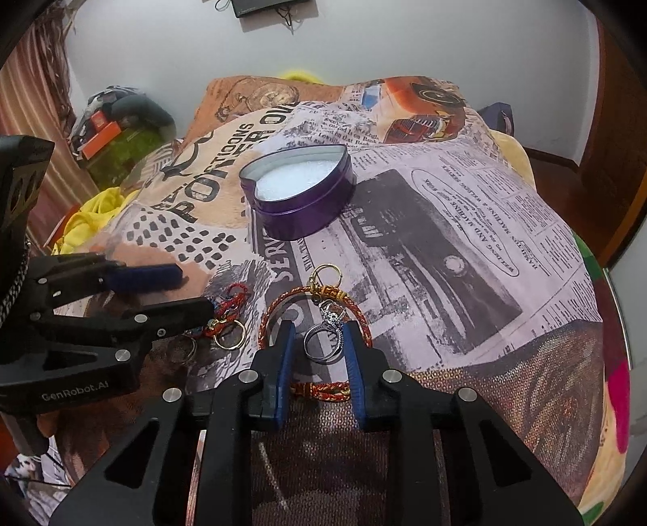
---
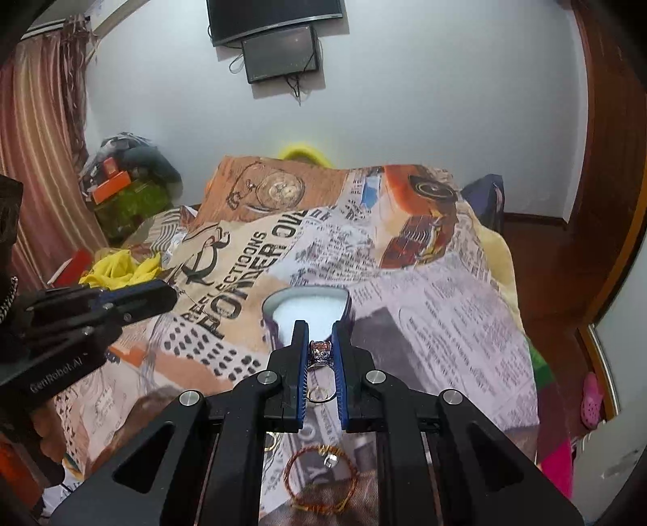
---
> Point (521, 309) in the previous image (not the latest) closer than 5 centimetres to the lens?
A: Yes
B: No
B: No
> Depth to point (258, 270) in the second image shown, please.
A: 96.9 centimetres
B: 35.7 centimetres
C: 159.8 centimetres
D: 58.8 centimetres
B: 35.7 centimetres
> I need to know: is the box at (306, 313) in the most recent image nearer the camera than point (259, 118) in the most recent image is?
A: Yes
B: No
A: Yes
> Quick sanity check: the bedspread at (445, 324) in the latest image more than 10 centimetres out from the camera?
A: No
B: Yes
B: Yes
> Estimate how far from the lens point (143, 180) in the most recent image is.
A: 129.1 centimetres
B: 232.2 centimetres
A: 129.1 centimetres
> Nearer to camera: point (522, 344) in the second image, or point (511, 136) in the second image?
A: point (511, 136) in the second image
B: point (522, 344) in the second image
B: point (522, 344) in the second image
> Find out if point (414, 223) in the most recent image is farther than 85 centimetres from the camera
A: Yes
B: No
B: No
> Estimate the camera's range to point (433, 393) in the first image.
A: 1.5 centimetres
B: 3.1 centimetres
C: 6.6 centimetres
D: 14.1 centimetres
C: 6.6 centimetres
